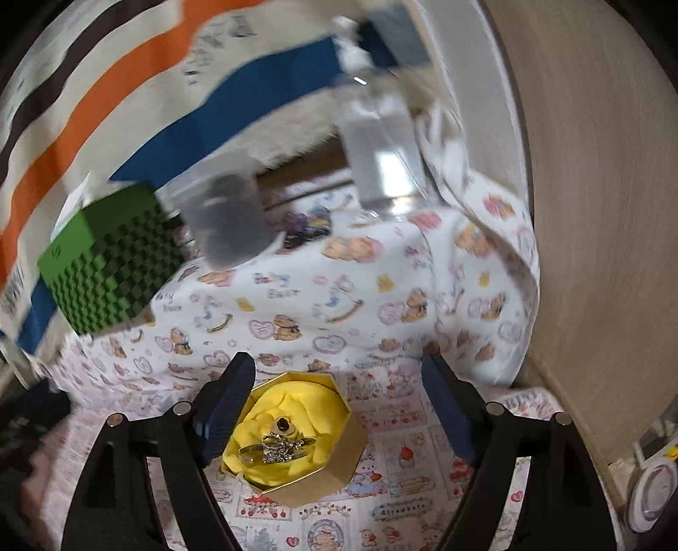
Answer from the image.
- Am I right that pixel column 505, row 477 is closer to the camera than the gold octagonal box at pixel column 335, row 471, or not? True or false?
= true
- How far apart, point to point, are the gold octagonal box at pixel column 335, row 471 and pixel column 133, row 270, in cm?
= 27.8
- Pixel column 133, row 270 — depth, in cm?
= 22.1
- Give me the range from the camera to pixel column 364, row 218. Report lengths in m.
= 0.239
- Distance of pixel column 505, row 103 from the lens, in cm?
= 16.0
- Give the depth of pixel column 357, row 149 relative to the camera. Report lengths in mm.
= 222
